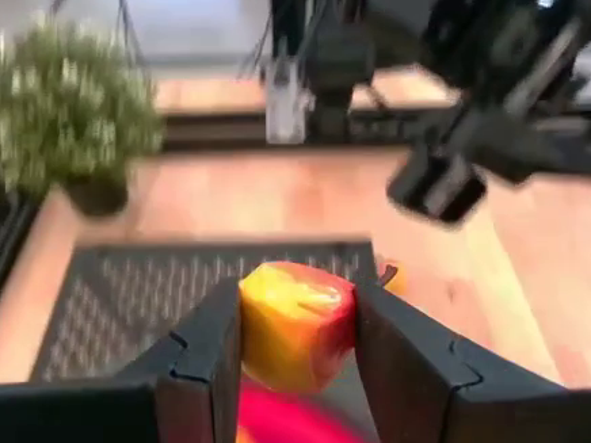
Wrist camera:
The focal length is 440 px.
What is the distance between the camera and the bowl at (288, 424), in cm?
17.5 centimeters
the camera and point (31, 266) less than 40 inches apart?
yes
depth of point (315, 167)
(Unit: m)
0.566 meters
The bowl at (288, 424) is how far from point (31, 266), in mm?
398 millimeters
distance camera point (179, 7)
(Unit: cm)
260.9 centimeters
